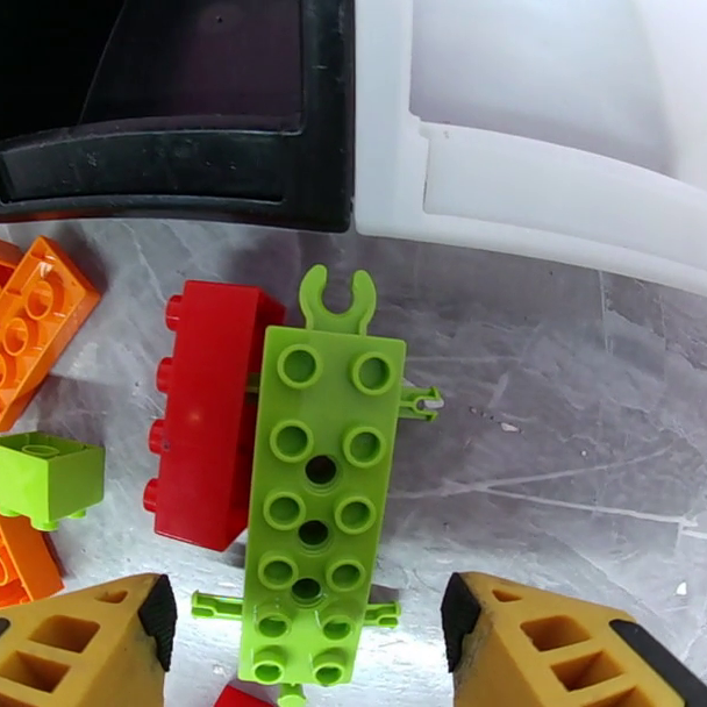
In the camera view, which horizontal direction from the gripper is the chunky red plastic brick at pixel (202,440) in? left
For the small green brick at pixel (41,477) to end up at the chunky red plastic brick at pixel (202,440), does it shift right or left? right
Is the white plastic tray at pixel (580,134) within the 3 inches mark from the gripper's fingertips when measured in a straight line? nope
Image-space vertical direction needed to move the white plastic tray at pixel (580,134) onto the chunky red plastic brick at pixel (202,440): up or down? down
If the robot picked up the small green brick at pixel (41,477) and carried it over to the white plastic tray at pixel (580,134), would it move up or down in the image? up
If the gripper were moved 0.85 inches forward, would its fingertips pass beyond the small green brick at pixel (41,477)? nope
